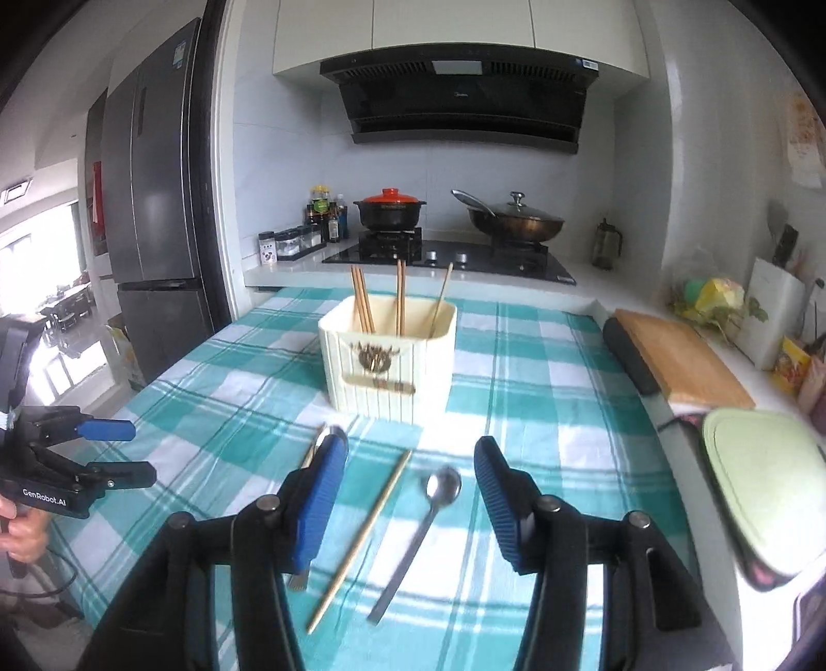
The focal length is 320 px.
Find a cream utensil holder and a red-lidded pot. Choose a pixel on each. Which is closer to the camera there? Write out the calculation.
Cream utensil holder: at (382, 376), depth ~ 38.0 cm
Red-lidded pot: at (391, 210), depth ~ 95.2 cm
Comparison: 38.0 < 95.2
Closer: cream utensil holder
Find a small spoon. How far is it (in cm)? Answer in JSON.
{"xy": [443, 488], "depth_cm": 30.5}
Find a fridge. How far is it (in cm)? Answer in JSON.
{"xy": [156, 232], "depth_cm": 85.6}
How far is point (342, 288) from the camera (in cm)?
84.8
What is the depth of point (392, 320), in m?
0.47
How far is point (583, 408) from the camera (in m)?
0.42
